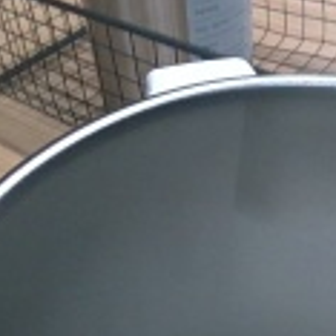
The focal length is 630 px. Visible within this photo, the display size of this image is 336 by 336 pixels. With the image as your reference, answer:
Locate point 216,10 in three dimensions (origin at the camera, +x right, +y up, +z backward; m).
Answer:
(0.024, 0.074, -0.300)

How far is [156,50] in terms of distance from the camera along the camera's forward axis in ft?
1.001

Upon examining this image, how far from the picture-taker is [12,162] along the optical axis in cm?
34.0

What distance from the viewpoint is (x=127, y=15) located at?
30.0cm

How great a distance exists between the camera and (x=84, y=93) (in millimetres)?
386

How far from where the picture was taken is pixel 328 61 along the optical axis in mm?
383

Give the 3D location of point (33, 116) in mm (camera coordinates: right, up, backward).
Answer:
(-77, 29, -374)

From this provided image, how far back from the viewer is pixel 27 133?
36.2 centimetres

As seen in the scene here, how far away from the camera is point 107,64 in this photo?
1.083 feet

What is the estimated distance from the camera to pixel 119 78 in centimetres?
32.9

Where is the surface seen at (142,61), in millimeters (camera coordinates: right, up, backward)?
(-12, 51, -314)

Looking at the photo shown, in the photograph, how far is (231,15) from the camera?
0.307 meters
